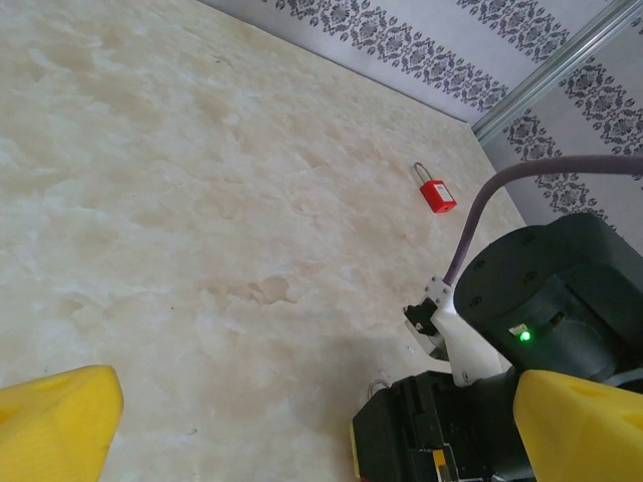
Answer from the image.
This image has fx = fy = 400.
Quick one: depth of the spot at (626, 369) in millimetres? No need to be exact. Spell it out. one hundred sixty-three millimetres
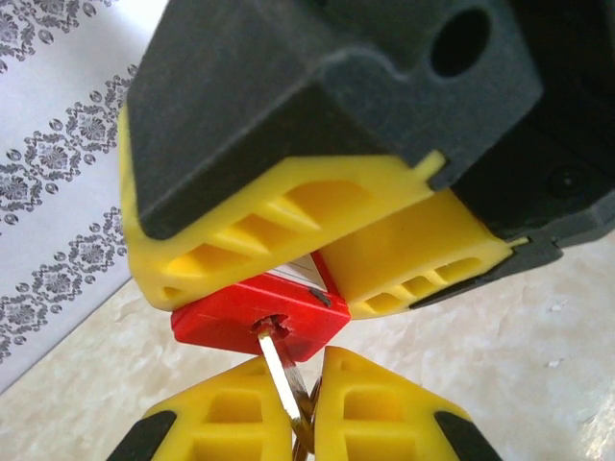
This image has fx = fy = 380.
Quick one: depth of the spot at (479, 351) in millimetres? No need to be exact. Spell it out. three hundred twenty-seven millimetres
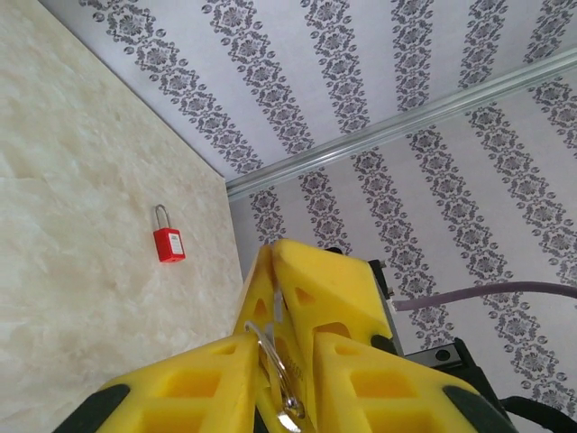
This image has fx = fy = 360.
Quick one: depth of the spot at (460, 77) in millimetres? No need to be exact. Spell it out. seven hundred forty-two millimetres
